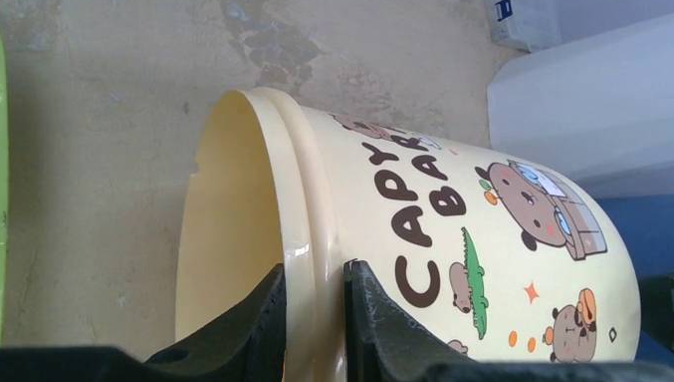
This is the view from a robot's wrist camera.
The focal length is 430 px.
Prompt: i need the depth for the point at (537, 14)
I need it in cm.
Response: Estimated at 65 centimetres.

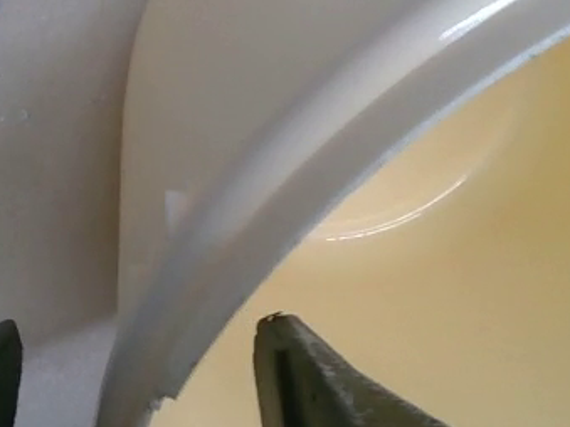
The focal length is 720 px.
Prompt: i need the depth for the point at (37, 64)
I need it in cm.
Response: Estimated at 29 centimetres.

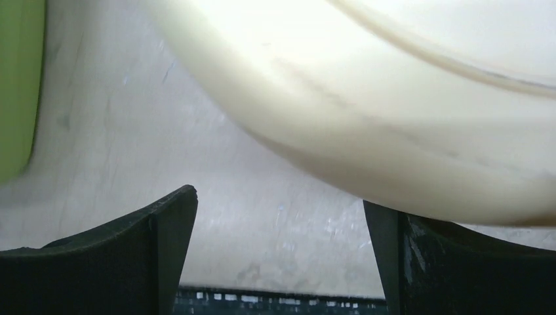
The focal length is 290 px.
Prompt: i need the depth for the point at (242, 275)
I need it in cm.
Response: Estimated at 32 centimetres.

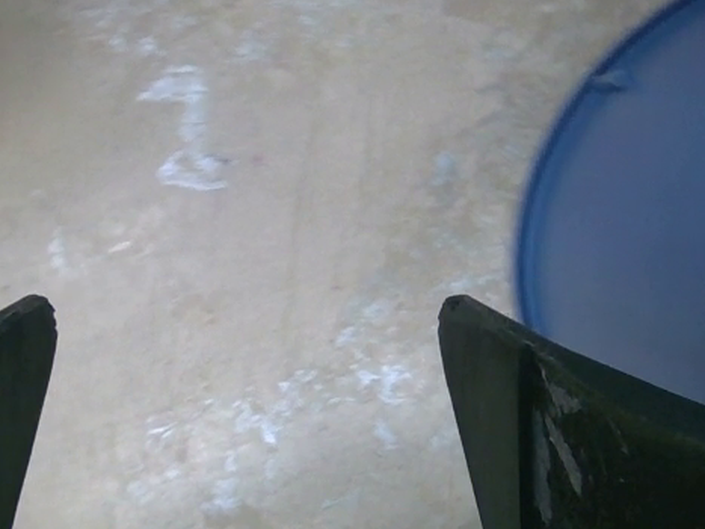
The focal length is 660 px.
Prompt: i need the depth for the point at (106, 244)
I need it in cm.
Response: Estimated at 31 centimetres.

